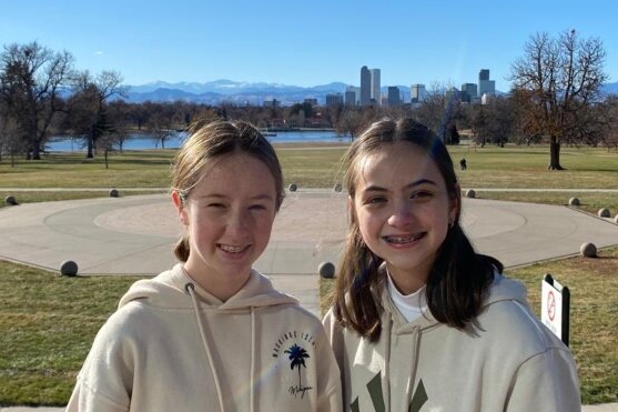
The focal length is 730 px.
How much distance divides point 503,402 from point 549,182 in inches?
1410

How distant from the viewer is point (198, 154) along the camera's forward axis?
2.25 metres

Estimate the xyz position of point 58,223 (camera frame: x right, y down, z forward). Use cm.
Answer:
(-706, 50, 2047)

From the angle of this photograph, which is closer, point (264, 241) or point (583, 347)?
point (264, 241)

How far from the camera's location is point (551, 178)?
3879cm

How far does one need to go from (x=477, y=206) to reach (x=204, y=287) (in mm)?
23501

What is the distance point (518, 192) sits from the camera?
99.5ft

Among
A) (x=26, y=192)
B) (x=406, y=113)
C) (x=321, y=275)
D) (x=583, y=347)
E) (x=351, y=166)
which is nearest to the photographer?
(x=351, y=166)

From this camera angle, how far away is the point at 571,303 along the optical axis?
11.6 metres

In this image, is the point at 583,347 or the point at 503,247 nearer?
the point at 583,347

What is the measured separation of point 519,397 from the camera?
6.35 feet

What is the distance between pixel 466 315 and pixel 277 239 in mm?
15780

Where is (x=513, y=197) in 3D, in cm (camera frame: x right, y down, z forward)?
(789, -34, 2853)

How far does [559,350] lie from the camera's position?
6.46 ft

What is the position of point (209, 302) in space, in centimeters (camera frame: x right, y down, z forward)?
(-30, 29, 222)

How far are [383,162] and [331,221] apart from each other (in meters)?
18.7

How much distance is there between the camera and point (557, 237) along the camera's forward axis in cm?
1847

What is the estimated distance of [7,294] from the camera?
1237 centimetres

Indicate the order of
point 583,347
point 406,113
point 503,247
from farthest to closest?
1. point 503,247
2. point 583,347
3. point 406,113

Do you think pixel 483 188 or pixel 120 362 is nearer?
pixel 120 362

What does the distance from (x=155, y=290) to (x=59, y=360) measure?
7267 millimetres

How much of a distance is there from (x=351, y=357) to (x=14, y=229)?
19.1 m

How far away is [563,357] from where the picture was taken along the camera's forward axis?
76.9 inches
